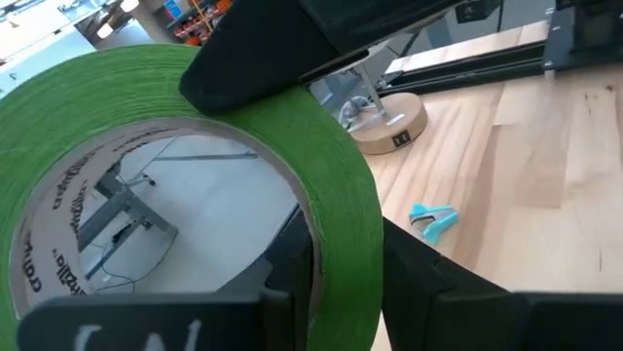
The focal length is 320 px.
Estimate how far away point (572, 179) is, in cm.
34.8
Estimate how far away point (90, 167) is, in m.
0.096
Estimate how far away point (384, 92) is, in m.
0.699
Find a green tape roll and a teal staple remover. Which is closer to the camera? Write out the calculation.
Green tape roll: pixel (109, 91), depth ≈ 8.1 cm
Teal staple remover: pixel (435, 218), depth ≈ 38.9 cm
Compare the depths: 8.1 < 38.9
Closer: green tape roll
